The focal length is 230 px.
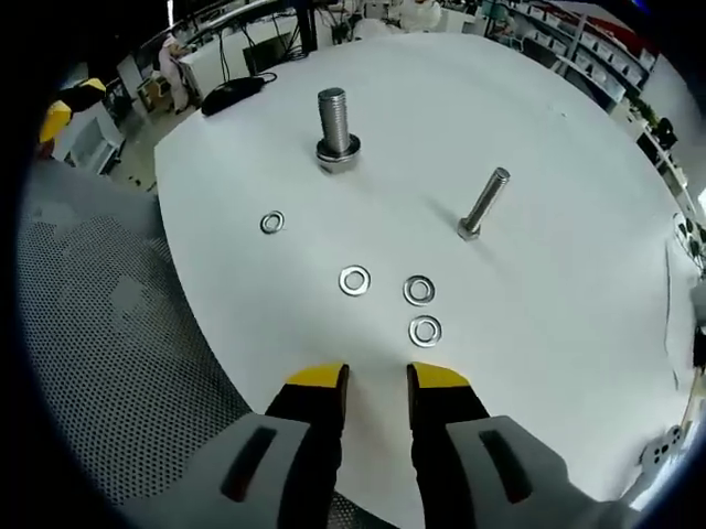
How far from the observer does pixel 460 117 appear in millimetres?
212

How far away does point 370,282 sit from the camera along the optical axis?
141 mm

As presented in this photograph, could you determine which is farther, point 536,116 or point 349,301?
point 536,116

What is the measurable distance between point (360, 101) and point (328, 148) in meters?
0.12

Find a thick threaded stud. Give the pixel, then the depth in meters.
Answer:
(334, 119), 0.136 meters

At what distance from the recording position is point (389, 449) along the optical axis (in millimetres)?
102

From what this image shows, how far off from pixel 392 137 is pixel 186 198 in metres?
0.21

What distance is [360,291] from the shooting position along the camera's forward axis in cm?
13.9

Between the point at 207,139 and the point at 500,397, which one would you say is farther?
the point at 207,139

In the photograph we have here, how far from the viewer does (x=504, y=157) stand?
18.7 centimetres

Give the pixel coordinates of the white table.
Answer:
[552,133]

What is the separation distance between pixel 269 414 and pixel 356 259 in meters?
0.10

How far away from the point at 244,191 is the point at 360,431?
0.659 ft

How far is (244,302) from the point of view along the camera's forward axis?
0.14 metres

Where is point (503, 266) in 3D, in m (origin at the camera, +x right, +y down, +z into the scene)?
(0.093, 0.002, 0.143)

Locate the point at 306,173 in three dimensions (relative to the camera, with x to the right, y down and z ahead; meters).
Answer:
(-0.052, -0.074, 0.178)

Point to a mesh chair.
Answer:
[88,331]

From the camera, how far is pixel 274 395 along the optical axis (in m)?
0.12

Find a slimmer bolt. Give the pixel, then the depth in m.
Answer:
(482, 205), 0.124 m

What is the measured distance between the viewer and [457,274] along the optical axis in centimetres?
14.2

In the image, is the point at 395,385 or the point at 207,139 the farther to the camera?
the point at 207,139
